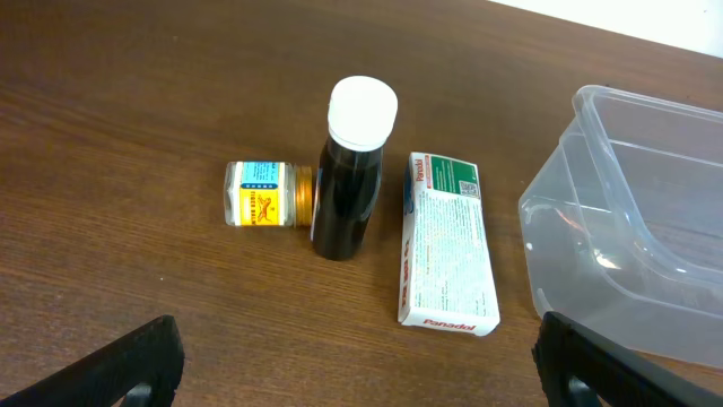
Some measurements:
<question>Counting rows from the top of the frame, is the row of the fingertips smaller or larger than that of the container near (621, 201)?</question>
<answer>Larger</answer>
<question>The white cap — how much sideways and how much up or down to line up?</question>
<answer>Right 0.1 cm; up 4.0 cm</answer>
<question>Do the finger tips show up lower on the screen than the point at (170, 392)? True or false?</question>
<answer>False</answer>
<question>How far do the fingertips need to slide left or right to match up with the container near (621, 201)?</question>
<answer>Right 12.4 cm</answer>
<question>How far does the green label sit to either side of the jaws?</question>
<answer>Right 6.5 cm</answer>
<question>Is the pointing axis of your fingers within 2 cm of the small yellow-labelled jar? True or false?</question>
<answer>False</answer>
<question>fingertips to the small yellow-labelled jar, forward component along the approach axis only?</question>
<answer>12.3 cm</answer>
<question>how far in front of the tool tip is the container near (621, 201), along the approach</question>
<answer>8.6 cm</answer>
